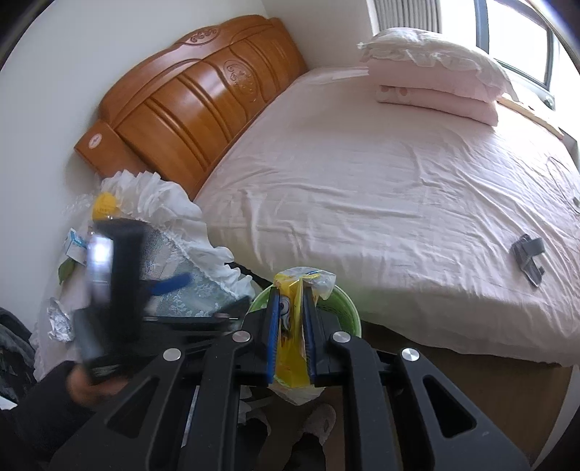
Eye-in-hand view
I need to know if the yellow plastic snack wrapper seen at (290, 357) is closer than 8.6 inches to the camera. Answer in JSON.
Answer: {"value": true}
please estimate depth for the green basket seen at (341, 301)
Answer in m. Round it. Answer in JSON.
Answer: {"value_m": 0.48}
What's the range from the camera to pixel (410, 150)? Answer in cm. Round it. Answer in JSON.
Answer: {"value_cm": 66}
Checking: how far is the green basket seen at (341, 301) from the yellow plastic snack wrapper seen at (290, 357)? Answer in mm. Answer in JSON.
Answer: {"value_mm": 396}
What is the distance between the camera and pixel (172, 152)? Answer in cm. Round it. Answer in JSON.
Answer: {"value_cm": 70}
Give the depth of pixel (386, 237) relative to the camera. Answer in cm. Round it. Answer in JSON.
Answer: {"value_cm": 53}
